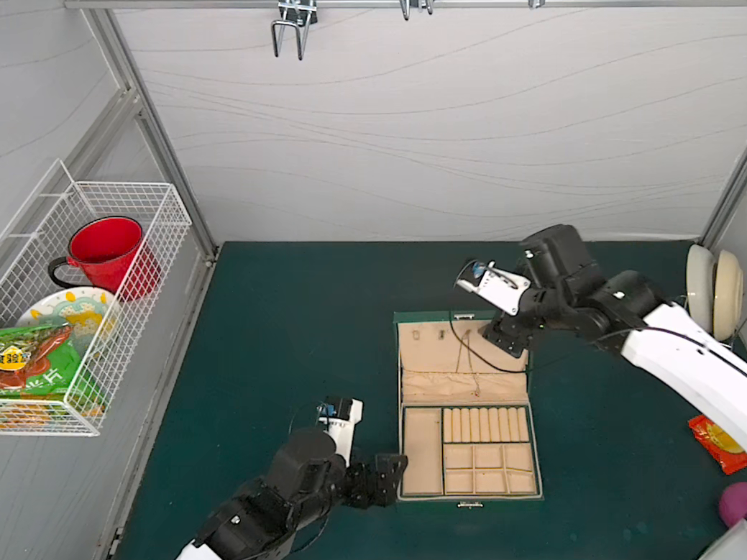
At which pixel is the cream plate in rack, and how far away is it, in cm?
(728, 276), 95.1 cm
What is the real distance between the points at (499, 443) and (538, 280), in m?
0.361
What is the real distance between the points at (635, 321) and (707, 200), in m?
0.813
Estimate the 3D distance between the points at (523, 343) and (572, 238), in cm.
17.8
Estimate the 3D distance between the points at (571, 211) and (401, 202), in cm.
39.0
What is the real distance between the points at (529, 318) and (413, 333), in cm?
26.2
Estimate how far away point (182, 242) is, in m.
0.797
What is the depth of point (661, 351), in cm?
51.1
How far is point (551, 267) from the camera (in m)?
0.601
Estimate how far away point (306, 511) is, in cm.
63.4
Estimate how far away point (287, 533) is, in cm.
58.9
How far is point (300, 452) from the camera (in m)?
0.599
